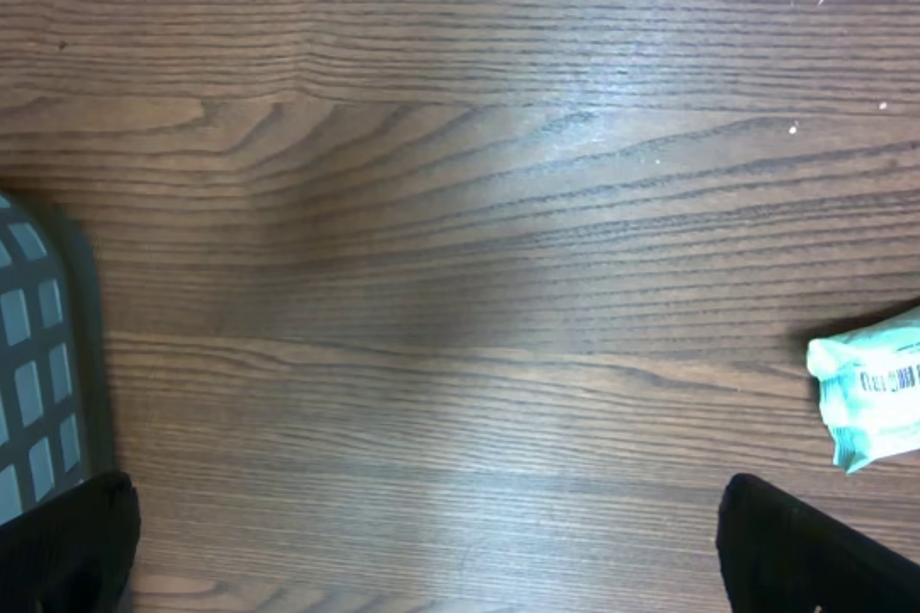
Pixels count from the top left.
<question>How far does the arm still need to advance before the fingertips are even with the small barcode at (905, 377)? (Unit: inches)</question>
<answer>About 6.0 inches.</answer>
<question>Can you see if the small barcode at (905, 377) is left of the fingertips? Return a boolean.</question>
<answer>False</answer>
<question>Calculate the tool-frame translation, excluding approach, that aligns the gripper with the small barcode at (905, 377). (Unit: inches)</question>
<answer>9.2 inches right and 2.9 inches down.</answer>
